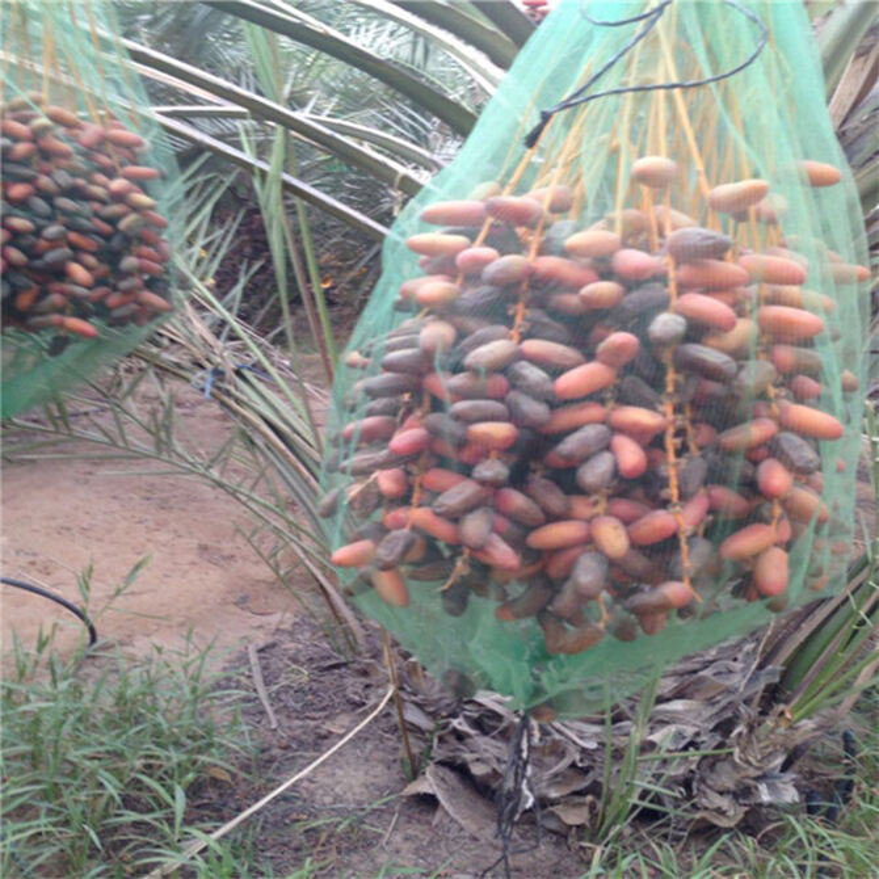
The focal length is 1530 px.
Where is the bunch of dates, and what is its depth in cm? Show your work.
Location: (593, 412)
Endpoints: (326, 514), (865, 270)
Size in the image = √((865 − 326)² + (514 − 270)²) = 592 px
Actual size ≈ 38.0 cm
Depth = focal length × actual size / size in the image = 1530 × 38.0 / 592 = 98.2 cm
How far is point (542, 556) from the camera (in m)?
0.979
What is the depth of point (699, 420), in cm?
99.0
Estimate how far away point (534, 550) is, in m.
0.979
